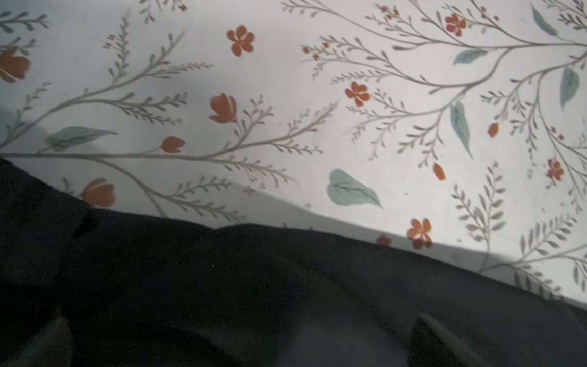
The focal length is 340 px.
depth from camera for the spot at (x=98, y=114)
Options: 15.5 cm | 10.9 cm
15.5 cm
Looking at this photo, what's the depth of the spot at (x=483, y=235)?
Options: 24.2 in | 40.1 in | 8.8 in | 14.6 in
8.8 in
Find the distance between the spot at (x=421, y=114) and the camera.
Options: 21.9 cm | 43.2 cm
21.9 cm
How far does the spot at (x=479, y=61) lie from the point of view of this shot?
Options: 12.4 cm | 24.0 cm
24.0 cm
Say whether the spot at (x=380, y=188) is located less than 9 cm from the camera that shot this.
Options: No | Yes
No
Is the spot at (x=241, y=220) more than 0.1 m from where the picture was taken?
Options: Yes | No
Yes
